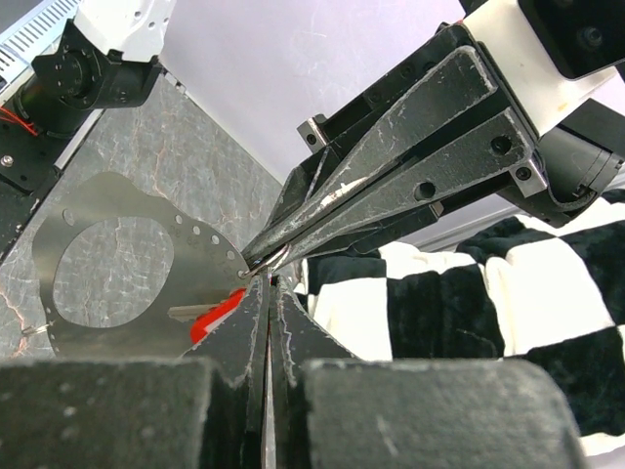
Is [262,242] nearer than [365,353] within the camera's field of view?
Yes

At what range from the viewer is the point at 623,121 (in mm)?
243

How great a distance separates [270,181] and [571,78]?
25.04 inches

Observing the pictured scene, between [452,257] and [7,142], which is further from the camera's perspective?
[452,257]

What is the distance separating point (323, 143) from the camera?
22.5 centimetres

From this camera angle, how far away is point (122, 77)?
37.3cm

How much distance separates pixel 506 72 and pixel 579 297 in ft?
1.678

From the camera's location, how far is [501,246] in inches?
27.07

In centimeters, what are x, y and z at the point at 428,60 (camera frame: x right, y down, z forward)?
(4.8, -7.2, 18.0)

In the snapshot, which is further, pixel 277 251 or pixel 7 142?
pixel 7 142

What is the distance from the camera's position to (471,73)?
16.5 cm

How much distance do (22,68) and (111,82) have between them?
17.2 cm

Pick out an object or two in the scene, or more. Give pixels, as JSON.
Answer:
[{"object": "red key", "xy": [216, 313]}, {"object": "keyring", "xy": [111, 269]}]

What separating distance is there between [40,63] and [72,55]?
1.76 inches

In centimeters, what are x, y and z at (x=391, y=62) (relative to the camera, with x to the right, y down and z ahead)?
(12.7, -28.3, 70.6)

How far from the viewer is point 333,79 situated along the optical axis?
73.2cm

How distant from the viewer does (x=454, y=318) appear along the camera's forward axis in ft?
1.963

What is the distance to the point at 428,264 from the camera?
0.699 meters
